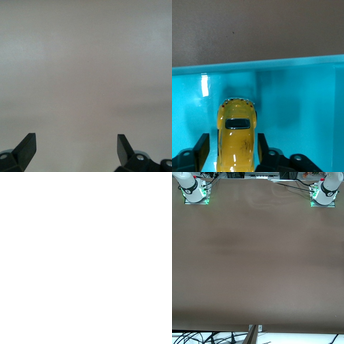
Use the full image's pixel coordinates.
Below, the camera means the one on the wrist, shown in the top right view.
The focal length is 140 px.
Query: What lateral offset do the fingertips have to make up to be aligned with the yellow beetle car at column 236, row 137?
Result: right 0.4 cm
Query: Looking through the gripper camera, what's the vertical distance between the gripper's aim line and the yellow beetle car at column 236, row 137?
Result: up 1.4 cm
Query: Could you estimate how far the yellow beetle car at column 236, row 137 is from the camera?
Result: 13.9 cm
